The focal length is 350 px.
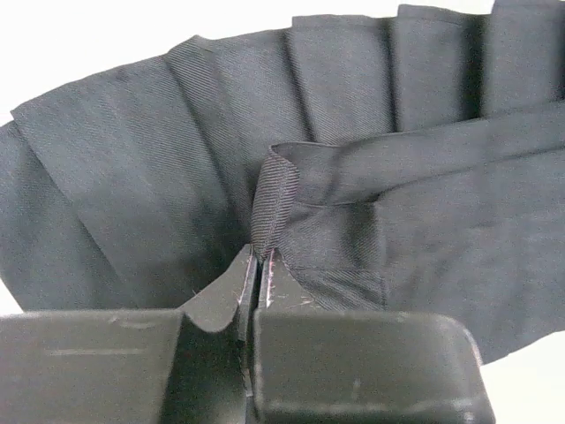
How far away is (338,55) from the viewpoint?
177mm

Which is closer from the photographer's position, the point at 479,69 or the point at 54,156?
the point at 54,156

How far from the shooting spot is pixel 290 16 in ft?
0.57

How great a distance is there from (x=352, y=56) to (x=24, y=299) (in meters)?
0.20

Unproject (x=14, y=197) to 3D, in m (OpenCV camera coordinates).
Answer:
(-0.115, -0.008, 0.151)

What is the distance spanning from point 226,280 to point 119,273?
9.2cm

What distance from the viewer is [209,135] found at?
167 millimetres

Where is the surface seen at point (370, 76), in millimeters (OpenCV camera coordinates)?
(50, -74, 183)

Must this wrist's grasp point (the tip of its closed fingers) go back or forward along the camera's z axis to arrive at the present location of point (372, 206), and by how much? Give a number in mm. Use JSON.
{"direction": "forward", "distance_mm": 41}

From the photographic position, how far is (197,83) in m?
0.16

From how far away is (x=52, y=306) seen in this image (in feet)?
0.53

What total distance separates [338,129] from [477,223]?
11.0cm

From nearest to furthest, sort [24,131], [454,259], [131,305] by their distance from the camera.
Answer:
1. [24,131]
2. [131,305]
3. [454,259]

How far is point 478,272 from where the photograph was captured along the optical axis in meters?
0.22

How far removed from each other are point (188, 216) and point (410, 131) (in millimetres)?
128

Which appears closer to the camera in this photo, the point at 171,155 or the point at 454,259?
the point at 171,155

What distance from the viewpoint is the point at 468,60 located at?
0.634 ft

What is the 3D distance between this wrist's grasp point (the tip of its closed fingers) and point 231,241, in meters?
0.04

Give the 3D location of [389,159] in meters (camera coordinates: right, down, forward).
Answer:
(0.061, -0.030, 0.186)

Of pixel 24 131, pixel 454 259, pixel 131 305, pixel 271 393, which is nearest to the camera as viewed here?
pixel 271 393

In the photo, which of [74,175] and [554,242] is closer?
[74,175]

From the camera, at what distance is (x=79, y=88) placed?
15.1cm

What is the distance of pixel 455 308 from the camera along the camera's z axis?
0.719 feet

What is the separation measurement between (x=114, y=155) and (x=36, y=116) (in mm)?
35

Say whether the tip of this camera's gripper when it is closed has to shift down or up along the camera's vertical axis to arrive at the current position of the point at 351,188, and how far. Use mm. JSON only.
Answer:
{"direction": "up", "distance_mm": 31}

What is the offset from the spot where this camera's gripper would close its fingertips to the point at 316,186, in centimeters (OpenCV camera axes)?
(2.7, -3.2, 3.1)

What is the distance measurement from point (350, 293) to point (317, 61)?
123 mm
